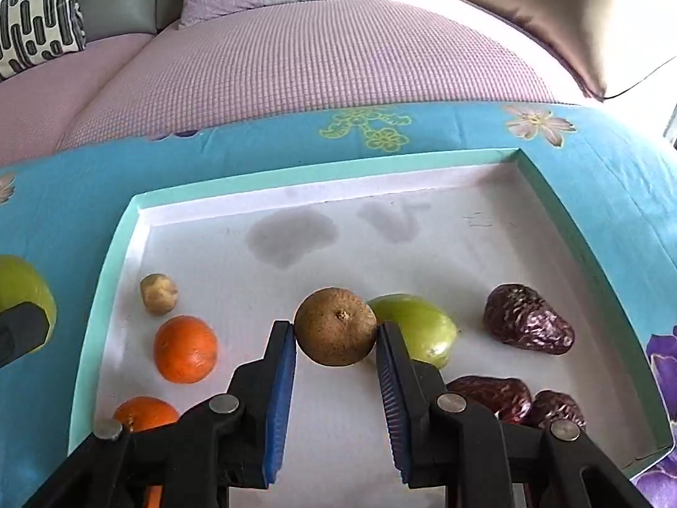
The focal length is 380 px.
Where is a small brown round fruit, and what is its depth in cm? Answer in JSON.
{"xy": [334, 324], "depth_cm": 11.1}
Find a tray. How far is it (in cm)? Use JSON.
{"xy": [445, 226], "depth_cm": 24.8}
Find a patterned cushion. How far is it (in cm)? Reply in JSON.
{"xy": [48, 29], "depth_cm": 58.3}
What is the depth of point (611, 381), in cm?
16.1
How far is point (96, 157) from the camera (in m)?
0.336
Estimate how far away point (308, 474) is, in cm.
15.3
